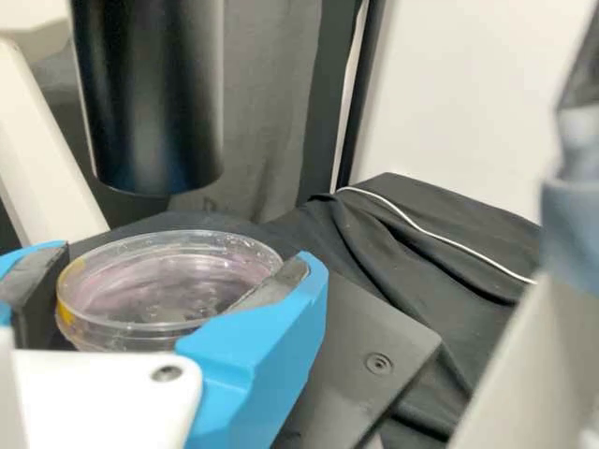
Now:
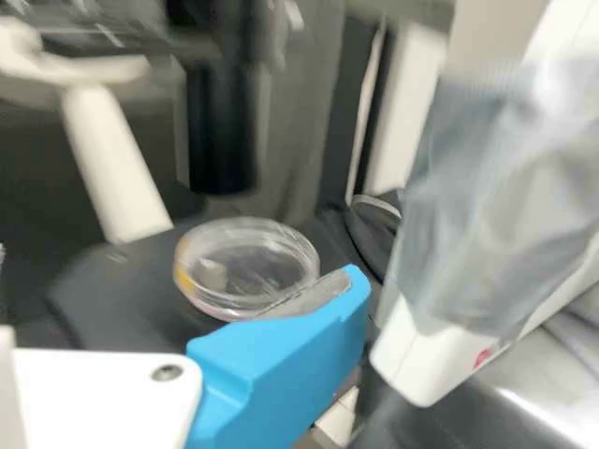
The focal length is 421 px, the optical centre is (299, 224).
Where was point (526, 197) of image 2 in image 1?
out of view
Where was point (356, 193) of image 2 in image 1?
[340, 185]
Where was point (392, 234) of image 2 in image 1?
[382, 224]
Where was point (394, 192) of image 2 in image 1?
[383, 179]
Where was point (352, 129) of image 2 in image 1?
[335, 110]
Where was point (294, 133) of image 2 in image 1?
[270, 114]
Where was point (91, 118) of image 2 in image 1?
out of view
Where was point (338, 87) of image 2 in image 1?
[319, 62]
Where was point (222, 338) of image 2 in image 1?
on the gripper
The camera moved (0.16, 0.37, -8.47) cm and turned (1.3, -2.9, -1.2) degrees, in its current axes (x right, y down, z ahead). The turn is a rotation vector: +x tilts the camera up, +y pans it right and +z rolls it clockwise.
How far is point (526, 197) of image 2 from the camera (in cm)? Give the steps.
Match in image 1: out of view, so can't triangulate
Depth ≈ 9.2 cm
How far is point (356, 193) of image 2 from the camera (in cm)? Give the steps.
Match in image 1: (340, 185)
Lens distortion: small
With the camera's turn undone = (340, 185) rotated by (-1.3, 2.9, 1.2) degrees = (362, 195)
Disparity in x = 362 − 356 = 6 px, too small to triangulate
Depth ≈ 95.1 cm
